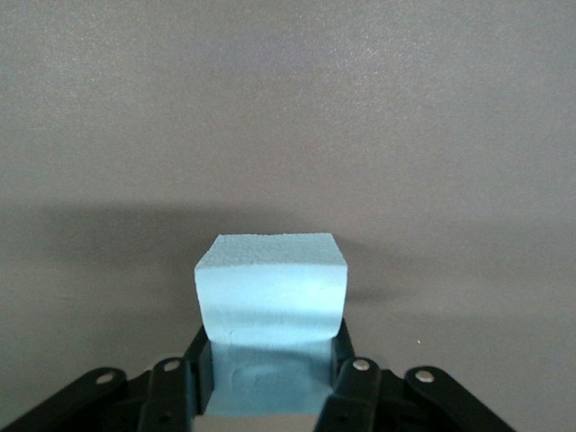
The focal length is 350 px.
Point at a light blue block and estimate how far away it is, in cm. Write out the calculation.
Position in the image: (271, 292)
Edges: (204, 325), (340, 323)
Size in the image = sqrt((340 - 204)**2 + (325 - 323)**2) = 136 px
True size ~ 5.3 cm
Distance from the camera = focal length * true size / size in the image = 350 * 5.3 / 136 = 13.6 cm
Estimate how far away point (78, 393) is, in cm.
10.2
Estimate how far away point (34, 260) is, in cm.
18.6
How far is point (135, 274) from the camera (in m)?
0.189
